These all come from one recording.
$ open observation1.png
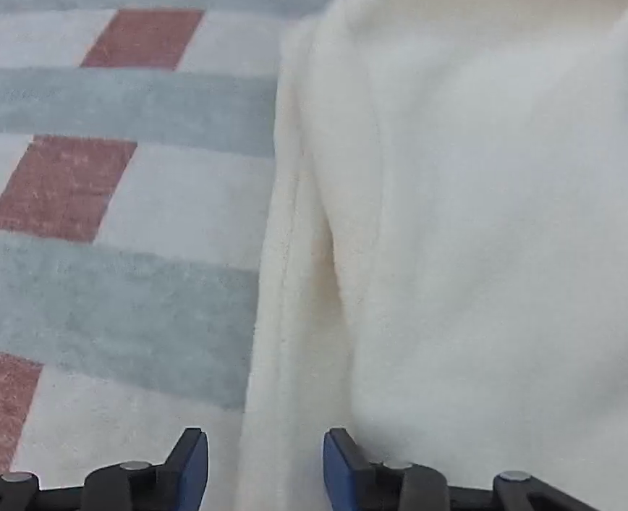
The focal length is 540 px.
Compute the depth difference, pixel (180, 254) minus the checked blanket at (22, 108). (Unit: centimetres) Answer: -4.7
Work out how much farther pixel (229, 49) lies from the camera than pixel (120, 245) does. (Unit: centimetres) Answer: 8.2
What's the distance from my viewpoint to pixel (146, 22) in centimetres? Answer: 35.0
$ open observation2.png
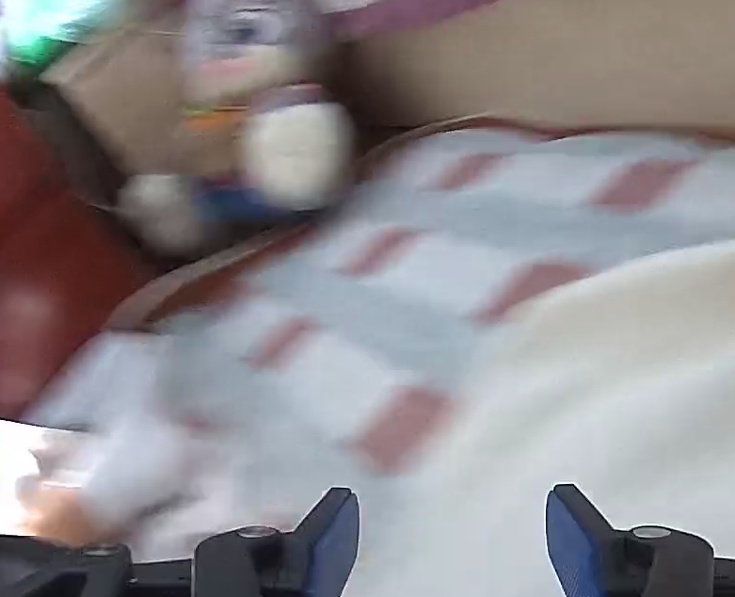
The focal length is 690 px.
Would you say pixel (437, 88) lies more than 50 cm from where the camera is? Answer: yes
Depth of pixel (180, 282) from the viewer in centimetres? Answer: 84.4
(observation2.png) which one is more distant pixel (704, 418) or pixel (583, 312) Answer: pixel (583, 312)
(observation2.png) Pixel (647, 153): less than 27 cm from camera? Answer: no
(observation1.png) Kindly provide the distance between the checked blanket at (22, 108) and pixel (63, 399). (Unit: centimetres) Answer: 19.8
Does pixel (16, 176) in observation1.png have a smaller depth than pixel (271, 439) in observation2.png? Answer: yes
